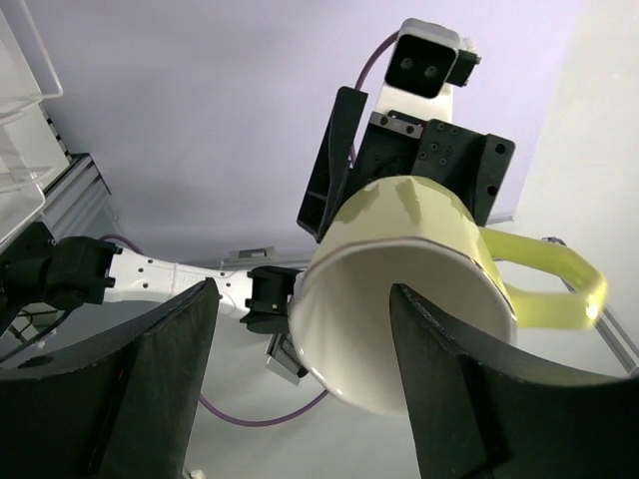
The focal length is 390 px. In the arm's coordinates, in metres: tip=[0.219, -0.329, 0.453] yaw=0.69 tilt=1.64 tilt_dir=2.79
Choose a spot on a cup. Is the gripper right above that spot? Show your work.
Cup: at (404, 230)
Spot straight below the gripper: (302, 288)
Error right in the image ≈ -0.021 m, ignoring height (the point only appears right of the landing spot because of the viewpoint)
Error up in the image ≈ -0.008 m, ignoring height (the point only appears above the landing spot because of the viewpoint)
Image right, in the arm's axes = (cos(yaw), sin(yaw)) = (cos(0.69), sin(0.69)) = (0.771, 0.637)
Image up, in the arm's axes = (-sin(yaw), cos(yaw)) = (-0.637, 0.771)
Move = error right · image right + error up · image up = -0.021 · (0.771, 0.637) + (-0.008) · (-0.637, 0.771) = (-0.011, -0.020) m
Target = tip + move = (0.219, -0.329) + (-0.011, -0.020) = (0.208, -0.349) m
Distance to move = √((-0.011)² + (-0.020)²) = 0.023 m
Lined up (within 0.02 m)? 0.023 ≥ 0.02, so no
